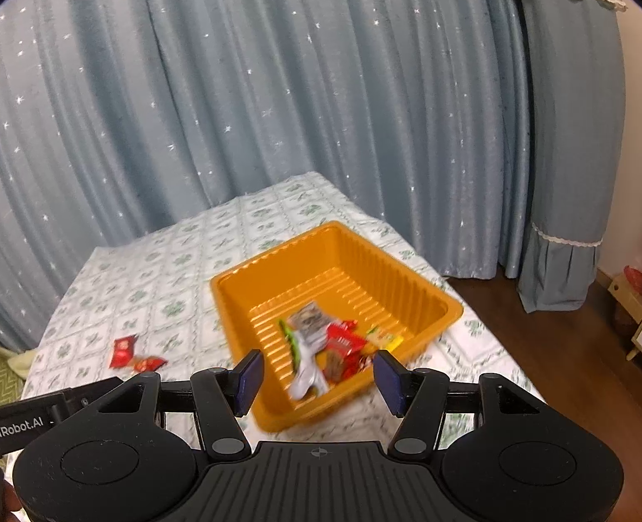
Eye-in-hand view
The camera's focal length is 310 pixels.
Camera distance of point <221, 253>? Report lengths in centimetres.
62.7
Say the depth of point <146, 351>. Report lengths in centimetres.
43.0
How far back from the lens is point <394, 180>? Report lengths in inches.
41.4
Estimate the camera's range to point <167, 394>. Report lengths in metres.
0.079
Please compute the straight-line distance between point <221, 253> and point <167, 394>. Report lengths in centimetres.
57.3
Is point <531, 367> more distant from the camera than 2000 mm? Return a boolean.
false
